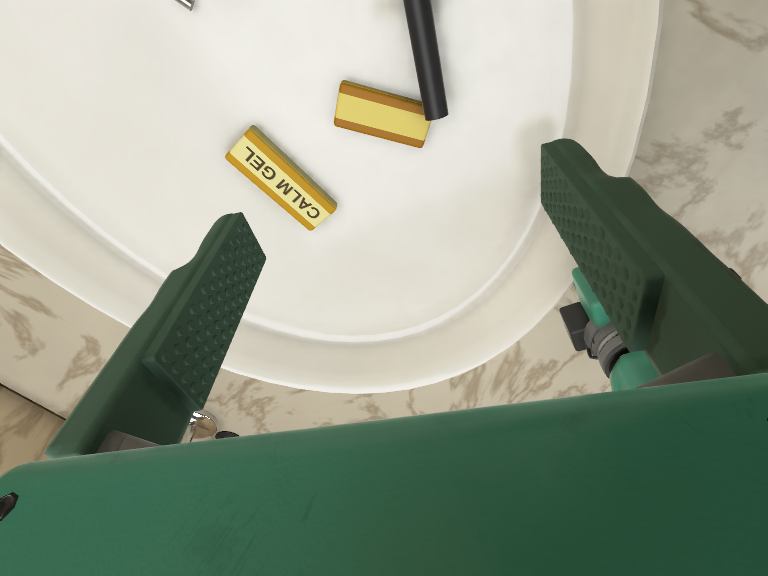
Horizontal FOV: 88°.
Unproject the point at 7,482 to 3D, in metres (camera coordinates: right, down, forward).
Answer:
(-0.054, 0.028, 0.057)

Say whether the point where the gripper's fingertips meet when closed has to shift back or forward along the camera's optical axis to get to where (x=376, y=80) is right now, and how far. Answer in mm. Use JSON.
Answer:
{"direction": "forward", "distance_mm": 260}

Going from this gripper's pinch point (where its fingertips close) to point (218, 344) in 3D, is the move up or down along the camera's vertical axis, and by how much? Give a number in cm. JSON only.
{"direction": "down", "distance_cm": 4.6}

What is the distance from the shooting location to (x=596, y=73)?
0.369 metres

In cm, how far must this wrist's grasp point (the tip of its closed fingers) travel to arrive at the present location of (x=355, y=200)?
35.8

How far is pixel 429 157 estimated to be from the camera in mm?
454

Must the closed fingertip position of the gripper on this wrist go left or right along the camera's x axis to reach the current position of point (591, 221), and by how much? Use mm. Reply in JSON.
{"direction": "right", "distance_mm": 48}

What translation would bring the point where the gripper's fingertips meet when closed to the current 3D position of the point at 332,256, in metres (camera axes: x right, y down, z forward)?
(-0.072, -0.014, 0.403)

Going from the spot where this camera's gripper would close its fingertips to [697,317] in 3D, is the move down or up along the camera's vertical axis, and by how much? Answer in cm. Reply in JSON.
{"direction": "down", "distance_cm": 3.4}

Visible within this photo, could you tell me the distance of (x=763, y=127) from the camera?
0.436m

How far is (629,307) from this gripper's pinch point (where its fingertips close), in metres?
0.085

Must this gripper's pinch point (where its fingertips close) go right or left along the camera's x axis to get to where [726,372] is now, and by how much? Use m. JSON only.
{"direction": "right", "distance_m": 0.050}

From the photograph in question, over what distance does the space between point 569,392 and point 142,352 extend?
79.4 centimetres

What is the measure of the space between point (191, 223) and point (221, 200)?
0.192ft

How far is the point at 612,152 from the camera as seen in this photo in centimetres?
38.2

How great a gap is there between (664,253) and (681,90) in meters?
0.467

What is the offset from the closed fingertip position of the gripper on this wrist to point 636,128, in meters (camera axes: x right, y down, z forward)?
(0.222, -0.113, 0.210)

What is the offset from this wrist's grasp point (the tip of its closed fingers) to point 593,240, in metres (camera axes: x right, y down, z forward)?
(0.049, 0.017, -0.046)

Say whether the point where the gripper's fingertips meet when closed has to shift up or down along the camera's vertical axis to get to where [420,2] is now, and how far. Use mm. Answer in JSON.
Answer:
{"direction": "up", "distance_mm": 215}

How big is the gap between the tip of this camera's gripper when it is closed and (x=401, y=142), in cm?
31.7
